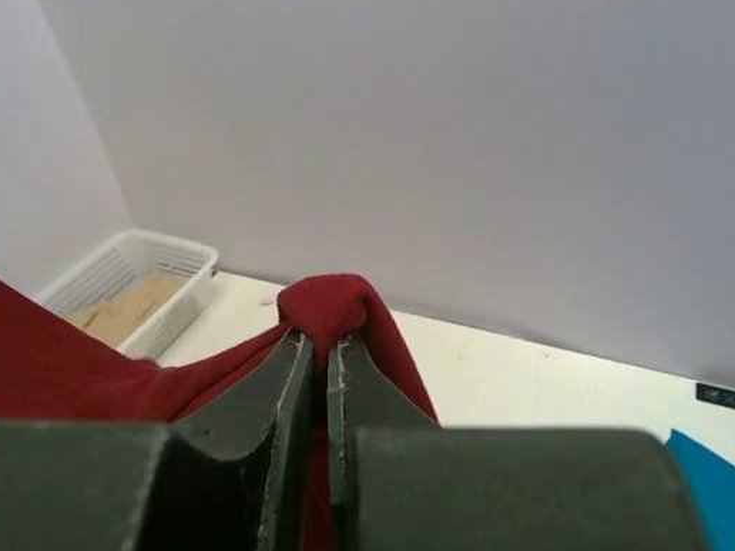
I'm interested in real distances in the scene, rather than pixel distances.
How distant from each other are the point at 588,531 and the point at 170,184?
1105 millimetres

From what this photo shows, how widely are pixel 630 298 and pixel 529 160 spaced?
0.255 metres

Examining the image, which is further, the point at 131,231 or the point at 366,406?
the point at 131,231

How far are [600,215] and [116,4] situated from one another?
0.770m

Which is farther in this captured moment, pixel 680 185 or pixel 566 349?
pixel 566 349

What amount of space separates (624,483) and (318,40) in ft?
2.544

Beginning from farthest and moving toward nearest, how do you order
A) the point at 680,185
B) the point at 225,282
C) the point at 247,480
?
the point at 225,282
the point at 680,185
the point at 247,480

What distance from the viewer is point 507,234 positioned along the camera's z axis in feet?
2.666

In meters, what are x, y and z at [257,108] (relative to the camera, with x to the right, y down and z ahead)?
(-0.170, -0.257, 0.849)

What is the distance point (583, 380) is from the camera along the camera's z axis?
33.30 inches

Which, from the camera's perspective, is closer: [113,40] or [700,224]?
[700,224]

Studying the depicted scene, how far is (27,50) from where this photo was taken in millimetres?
865

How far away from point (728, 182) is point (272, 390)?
0.707 metres

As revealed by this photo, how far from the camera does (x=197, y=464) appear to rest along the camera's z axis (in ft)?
0.144

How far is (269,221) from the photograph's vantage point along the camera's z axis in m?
1.003

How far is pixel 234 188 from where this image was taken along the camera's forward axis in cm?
98.3

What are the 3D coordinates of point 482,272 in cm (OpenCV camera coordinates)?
(17.8, -0.5, 87.9)

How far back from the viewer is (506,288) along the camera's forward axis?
880mm

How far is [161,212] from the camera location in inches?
43.94

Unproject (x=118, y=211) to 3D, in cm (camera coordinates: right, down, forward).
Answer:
(-50.3, -12.9, 110.6)

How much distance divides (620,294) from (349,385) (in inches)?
31.12

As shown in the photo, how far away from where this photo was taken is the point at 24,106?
0.881 meters

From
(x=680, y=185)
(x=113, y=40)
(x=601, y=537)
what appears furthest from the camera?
(x=113, y=40)
